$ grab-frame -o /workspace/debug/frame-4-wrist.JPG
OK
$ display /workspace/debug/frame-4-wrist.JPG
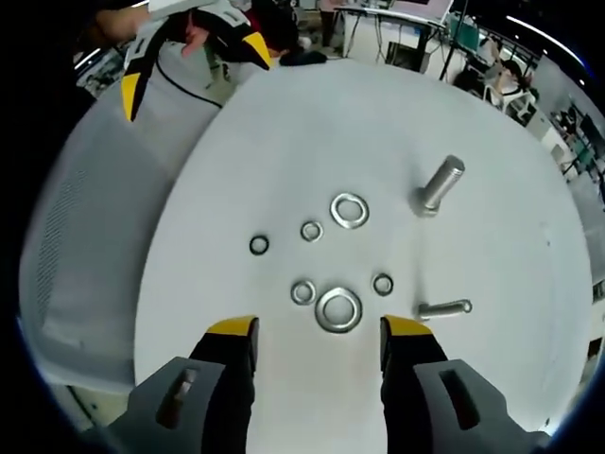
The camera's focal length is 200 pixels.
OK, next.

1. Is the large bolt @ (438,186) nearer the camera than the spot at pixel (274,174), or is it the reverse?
The large bolt @ (438,186).
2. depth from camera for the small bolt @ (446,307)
Approximately 10.1 centimetres.
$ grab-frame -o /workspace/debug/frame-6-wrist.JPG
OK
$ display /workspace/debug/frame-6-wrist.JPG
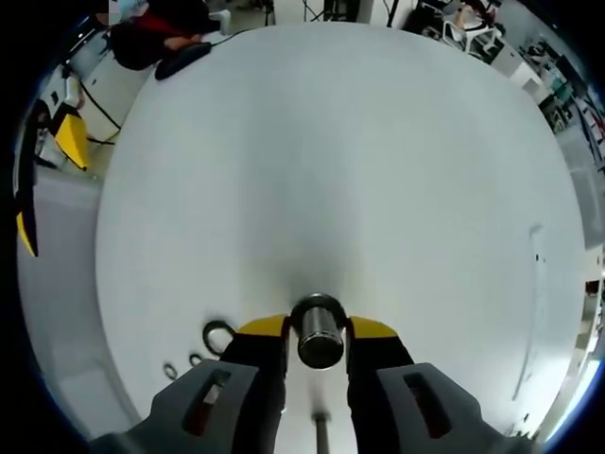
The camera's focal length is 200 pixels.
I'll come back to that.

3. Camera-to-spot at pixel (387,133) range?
Approximately 16.7 centimetres.
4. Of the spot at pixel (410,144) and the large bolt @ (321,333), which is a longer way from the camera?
The spot at pixel (410,144).
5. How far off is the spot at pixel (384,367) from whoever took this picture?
Approximately 5.9 centimetres.
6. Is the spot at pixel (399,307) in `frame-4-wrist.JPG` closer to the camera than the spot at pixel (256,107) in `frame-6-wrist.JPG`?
Yep.
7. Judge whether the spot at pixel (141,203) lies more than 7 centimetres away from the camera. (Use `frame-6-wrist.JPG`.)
Yep.
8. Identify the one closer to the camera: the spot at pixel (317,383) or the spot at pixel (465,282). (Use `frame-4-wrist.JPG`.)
The spot at pixel (317,383).
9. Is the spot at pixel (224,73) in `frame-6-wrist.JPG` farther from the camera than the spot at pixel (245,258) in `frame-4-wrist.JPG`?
Yep.
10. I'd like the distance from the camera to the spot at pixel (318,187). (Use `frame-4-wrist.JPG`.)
Approximately 18.7 centimetres.
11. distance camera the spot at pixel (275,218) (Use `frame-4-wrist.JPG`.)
Approximately 17.4 centimetres.
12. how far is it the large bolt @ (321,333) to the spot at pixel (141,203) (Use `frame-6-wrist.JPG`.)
Approximately 21.5 centimetres.
